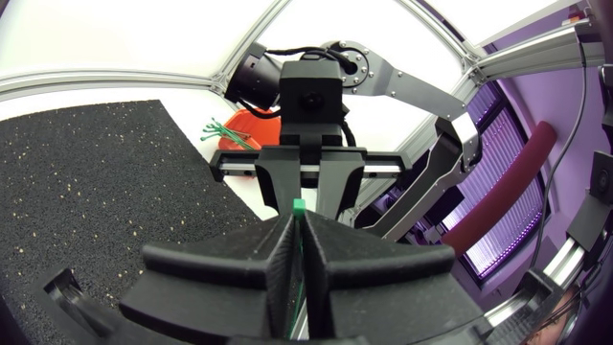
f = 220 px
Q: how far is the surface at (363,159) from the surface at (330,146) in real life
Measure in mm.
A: 28 mm
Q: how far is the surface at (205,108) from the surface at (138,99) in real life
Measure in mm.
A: 249 mm
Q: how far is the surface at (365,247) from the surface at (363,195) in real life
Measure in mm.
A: 745 mm
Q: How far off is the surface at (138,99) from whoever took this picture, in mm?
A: 447 mm
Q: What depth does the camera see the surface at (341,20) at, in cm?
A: 67.3 cm
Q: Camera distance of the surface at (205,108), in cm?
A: 67.0 cm
